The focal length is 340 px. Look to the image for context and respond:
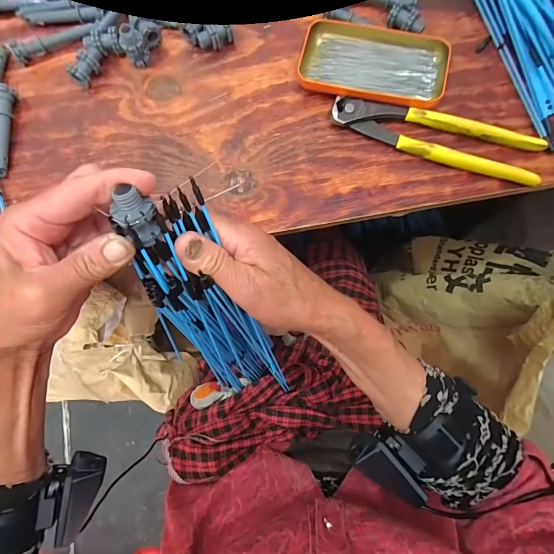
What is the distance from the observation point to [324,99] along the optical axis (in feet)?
1.165

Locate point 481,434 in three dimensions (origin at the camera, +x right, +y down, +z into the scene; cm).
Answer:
(15.5, 12.0, 25.8)

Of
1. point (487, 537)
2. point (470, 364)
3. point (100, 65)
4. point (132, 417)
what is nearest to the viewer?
point (487, 537)

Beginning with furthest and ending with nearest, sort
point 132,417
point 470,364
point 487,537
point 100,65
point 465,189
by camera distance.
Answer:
point 132,417
point 470,364
point 100,65
point 465,189
point 487,537

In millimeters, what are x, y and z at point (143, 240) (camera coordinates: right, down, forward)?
(-81, -22, 205)

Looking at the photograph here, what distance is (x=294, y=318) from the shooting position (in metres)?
0.235

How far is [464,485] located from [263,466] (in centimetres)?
21.2

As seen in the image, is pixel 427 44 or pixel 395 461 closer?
pixel 395 461

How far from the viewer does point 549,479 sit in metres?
0.253

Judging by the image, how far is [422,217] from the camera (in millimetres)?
880

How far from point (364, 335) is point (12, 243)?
9.02 inches

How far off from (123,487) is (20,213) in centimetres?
112.2

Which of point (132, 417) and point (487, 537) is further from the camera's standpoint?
point (132, 417)

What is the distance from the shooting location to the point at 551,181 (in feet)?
1.088

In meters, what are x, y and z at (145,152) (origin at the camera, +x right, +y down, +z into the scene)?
(-0.136, -0.129, 0.353)

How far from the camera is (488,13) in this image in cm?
36.3

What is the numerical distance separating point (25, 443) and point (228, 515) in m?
0.228

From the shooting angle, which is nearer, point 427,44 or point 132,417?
point 427,44

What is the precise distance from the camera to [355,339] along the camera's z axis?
24.6 cm

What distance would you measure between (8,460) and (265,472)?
9.66 inches

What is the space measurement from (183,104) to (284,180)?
0.141 m

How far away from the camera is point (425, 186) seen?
0.331 meters

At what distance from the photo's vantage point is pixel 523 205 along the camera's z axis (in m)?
0.947
